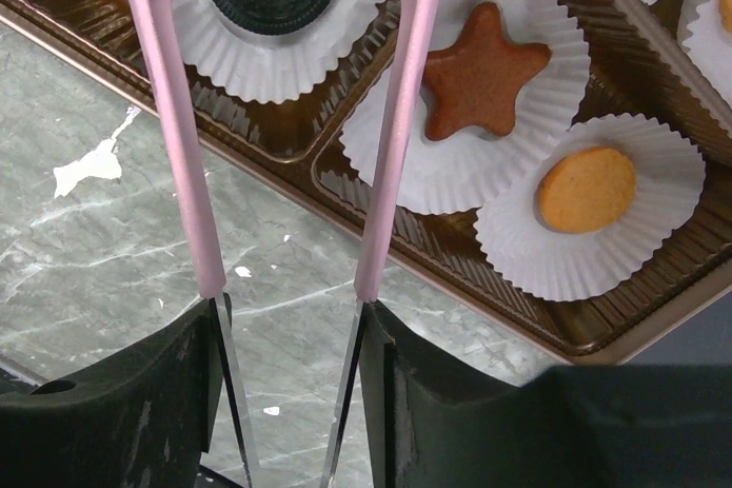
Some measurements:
Tell me the width of the scalloped orange cookie seen at (587, 188) in the real world. [m] Digits only.
0.043
Which object has the greater depth, the scalloped orange cookie seen at (587, 188) or the black round cookie seen at (274, 16)?
scalloped orange cookie
